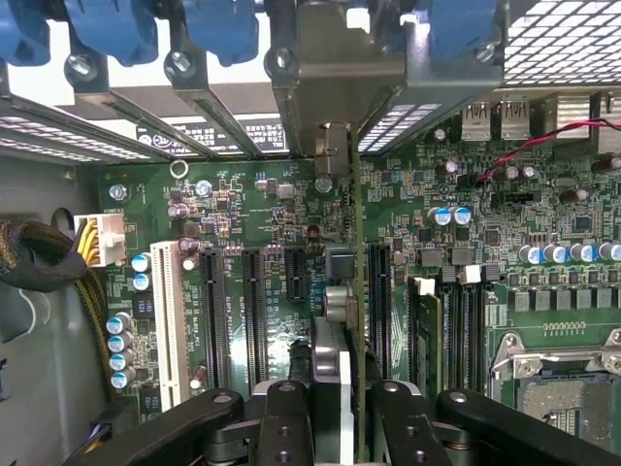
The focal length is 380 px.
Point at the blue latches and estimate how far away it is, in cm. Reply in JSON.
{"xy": [219, 29], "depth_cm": 6.5}
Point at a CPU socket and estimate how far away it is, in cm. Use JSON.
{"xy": [563, 387], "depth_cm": 19.4}
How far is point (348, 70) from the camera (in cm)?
7.7
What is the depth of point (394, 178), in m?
0.187
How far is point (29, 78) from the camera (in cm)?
7.7
